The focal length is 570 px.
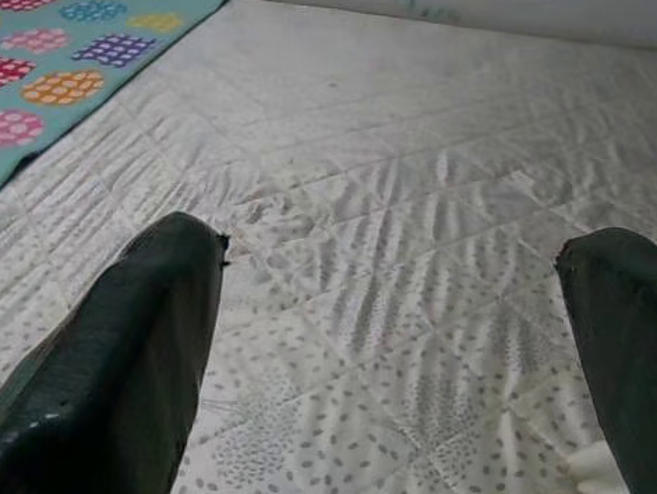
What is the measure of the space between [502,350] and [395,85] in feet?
2.01

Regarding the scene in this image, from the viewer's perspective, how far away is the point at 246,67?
1.05m

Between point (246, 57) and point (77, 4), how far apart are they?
447 mm

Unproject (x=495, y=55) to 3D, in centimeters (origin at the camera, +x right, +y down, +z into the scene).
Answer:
(35.1, -40.3, 117.1)

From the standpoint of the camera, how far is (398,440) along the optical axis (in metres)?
0.48

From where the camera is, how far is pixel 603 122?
0.96 metres

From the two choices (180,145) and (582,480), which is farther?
(180,145)

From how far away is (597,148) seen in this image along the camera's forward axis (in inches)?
34.66

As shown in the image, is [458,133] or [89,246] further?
[458,133]

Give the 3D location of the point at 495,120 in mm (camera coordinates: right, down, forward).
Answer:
(278, -210, 933)

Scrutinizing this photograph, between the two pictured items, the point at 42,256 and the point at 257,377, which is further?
the point at 42,256

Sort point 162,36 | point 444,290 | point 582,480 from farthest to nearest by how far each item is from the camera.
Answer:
point 162,36 > point 444,290 > point 582,480

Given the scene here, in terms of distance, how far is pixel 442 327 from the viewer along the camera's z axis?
0.57m

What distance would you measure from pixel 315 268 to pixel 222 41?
27.82 inches

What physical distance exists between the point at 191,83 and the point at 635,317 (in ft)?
3.26

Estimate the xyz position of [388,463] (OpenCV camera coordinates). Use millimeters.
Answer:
(48, 172, 459)

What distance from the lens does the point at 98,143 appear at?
0.81 meters

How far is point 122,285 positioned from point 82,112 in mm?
908

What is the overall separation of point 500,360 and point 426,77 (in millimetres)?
669

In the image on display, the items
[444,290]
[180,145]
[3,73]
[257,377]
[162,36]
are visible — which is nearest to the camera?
[257,377]

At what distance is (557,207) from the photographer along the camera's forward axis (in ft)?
2.46

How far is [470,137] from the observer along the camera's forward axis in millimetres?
886

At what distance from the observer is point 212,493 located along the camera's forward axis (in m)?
0.44
